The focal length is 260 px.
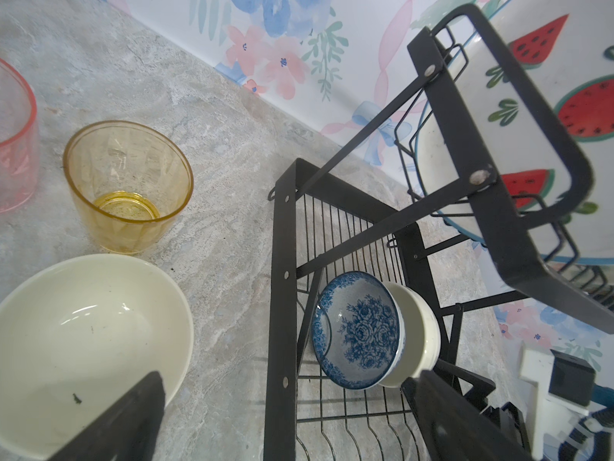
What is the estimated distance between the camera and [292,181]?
1.065ft

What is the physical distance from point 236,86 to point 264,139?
0.100 meters

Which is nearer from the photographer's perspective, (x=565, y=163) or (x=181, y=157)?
(x=565, y=163)

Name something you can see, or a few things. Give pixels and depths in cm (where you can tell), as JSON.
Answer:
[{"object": "cream bowl", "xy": [80, 342], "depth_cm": 19.5}, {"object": "amber tumbler", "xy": [128, 187]}]

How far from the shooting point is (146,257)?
24.9 centimetres

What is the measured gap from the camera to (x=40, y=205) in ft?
0.700

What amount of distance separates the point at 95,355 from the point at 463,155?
1.000 feet

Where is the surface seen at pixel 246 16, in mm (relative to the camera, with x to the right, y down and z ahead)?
(-93, -302, 392)

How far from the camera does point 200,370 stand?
0.239m

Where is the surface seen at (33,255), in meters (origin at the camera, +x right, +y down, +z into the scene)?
(-0.226, 0.019, 0.197)

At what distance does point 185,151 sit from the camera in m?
0.325

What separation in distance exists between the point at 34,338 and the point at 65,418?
6.0cm

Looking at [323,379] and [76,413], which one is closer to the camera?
[76,413]

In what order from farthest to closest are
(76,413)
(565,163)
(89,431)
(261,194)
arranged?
(261,194), (76,413), (565,163), (89,431)

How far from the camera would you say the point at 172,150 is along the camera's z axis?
21.5 cm

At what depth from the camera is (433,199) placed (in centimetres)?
16.9

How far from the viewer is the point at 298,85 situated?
484 mm

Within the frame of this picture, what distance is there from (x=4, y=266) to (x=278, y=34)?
0.435 m
